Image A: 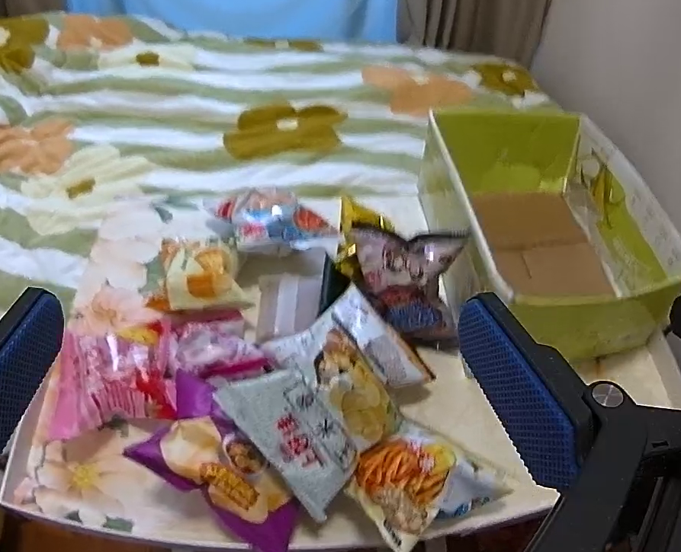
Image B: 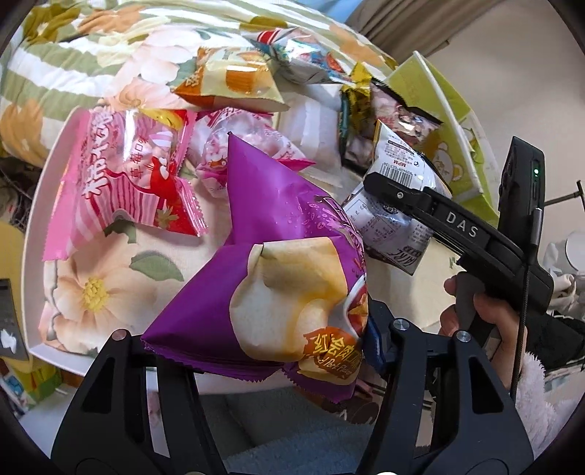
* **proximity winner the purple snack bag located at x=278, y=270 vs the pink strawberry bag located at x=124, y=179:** the purple snack bag
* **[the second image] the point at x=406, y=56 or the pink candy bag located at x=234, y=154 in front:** the pink candy bag located at x=234, y=154
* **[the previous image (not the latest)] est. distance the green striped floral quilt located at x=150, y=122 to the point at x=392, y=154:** 56.9 centimeters
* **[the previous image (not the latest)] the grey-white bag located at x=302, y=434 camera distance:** 31.1 centimeters
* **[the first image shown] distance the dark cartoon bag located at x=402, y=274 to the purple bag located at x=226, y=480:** 24.0 centimeters
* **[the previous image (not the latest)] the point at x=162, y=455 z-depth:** 29.3 centimeters
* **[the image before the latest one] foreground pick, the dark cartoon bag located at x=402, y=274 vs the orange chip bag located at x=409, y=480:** the orange chip bag
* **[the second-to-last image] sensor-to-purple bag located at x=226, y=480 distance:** 29.7 centimeters
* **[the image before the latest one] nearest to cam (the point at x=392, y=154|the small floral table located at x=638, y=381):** the small floral table located at x=638, y=381
